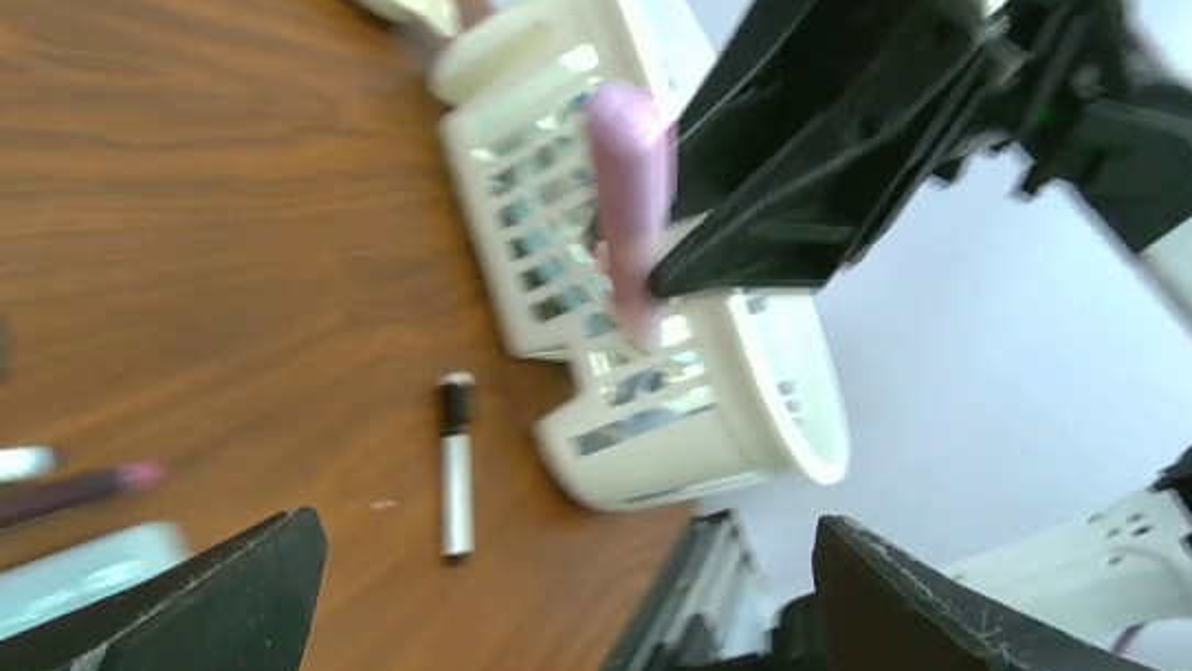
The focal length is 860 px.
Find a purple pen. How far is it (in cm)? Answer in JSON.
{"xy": [630, 133], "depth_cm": 21.1}
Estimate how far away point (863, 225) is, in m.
0.287
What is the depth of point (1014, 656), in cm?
8.6
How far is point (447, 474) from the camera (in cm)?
45.3
